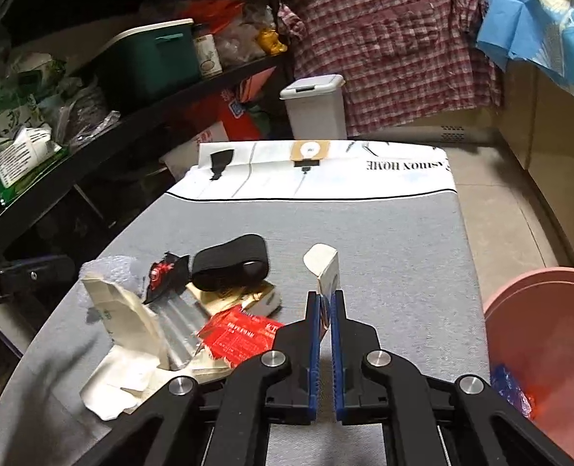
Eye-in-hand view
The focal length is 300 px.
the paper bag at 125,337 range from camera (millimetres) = 224
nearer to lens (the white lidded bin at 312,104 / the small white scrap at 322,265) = small white scrap
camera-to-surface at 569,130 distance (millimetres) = 384
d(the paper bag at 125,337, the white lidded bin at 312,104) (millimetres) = 895
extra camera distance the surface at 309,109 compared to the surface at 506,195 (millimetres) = 194
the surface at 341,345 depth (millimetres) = 87
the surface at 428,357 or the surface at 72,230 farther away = surface at 72,230
